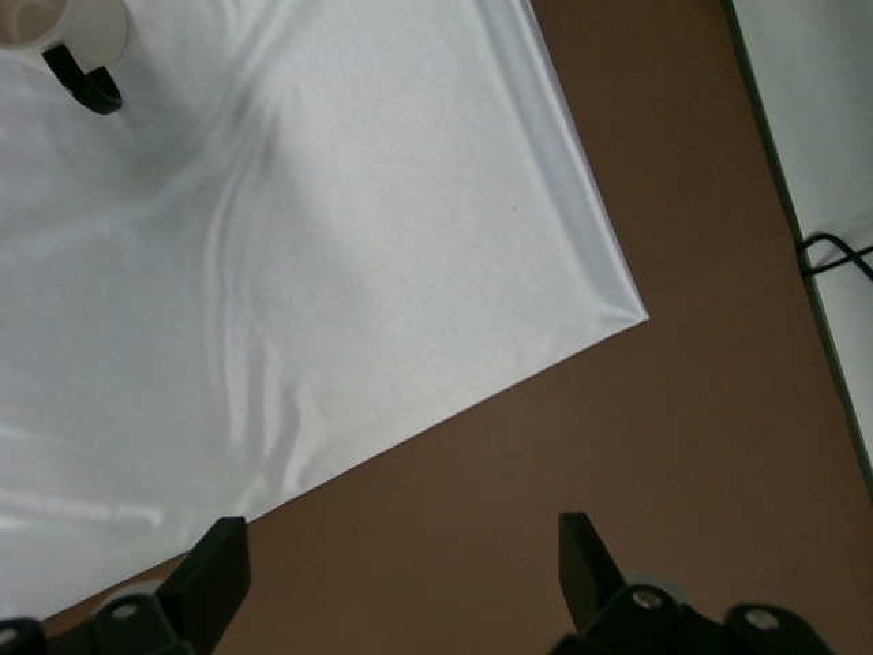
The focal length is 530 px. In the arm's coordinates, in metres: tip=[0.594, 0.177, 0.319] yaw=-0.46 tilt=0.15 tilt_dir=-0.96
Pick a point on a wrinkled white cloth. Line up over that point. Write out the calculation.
Wrinkled white cloth: at (332, 231)
Where the gripper would land: (377, 330)
Offset right in the picture ≈ -0.037 m
Offset up in the picture ≈ 0.088 m
Picture right, in the arm's axes = (cos(yaw), sin(yaw)) = (cos(-0.46), sin(-0.46)) = (0.896, -0.444)
Picture up, in the arm's axes = (-sin(yaw), cos(yaw)) = (0.444, 0.896)
Move = offset right * picture right + offset up * picture up = -0.037 * (0.896, -0.444) + 0.088 * (0.444, 0.896) = (0.006, 0.095) m
New position = tip + move = (0.594, 0.177) + (0.006, 0.095) = (0.600, 0.272) m
Length of the move = sqrt(0.006^2 + 0.095^2) = 0.095 m
Already lined up (within 0.02 m)? 0.095 >= 0.02, so no
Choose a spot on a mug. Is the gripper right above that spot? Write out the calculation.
Mug: at (62, 37)
Where the gripper would land: (377, 330)
Offset right in the picture ≈ -0.195 m
Offset up in the picture ≈ 0.210 m
Picture right, in the arm's axes = (cos(yaw), sin(yaw)) = (cos(-0.46), sin(-0.46)) = (0.896, -0.444)
Picture up, in the arm's axes = (-sin(yaw), cos(yaw)) = (0.444, 0.896)
Move = offset right * picture right + offset up * picture up = -0.195 * (0.896, -0.444) + 0.210 * (0.444, 0.896) = (-0.081, 0.275) m
New position = tip + move = (0.594, 0.177) + (-0.081, 0.275) = (0.513, 0.452) m
Length of the move = sqrt((-0.081)^2 + 0.275^2) = 0.287 m
Lined up (within 0.02 m)? 0.287 >= 0.02, so no
